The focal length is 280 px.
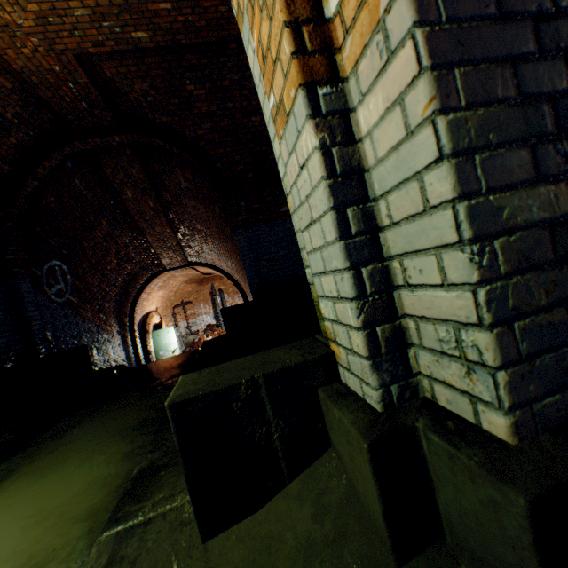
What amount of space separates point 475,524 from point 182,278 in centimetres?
1557

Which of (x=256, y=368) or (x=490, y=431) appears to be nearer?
(x=490, y=431)

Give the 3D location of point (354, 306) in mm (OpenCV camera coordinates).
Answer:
(214, 69, 861)

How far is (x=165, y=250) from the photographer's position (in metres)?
9.59

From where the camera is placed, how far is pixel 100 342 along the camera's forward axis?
8.19 meters

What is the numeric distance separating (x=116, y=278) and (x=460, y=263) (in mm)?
10240

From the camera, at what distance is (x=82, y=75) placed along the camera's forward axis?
169 inches

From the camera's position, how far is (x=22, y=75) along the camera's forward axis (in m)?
4.04

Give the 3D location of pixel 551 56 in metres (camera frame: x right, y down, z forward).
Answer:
(0.62, -0.53, 0.66)

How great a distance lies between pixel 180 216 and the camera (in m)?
8.48

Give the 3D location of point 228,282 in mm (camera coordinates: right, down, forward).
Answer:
(-3937, -94, 20156)

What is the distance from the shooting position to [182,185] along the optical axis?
24.1 ft

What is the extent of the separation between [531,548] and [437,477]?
0.79ft

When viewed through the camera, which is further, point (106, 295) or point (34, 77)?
point (106, 295)

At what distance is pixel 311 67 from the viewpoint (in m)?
0.85

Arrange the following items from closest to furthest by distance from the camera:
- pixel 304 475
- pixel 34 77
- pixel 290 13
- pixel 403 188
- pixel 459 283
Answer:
pixel 459 283 → pixel 403 188 → pixel 290 13 → pixel 304 475 → pixel 34 77

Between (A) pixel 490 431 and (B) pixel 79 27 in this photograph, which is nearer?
(A) pixel 490 431

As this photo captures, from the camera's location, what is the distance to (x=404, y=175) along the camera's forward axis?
0.73m

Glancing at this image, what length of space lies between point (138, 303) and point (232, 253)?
14.2 ft

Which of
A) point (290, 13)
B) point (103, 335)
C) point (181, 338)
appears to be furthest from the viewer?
point (181, 338)

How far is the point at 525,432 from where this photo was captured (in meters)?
0.62

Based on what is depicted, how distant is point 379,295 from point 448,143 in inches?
17.2

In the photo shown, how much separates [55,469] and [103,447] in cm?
34
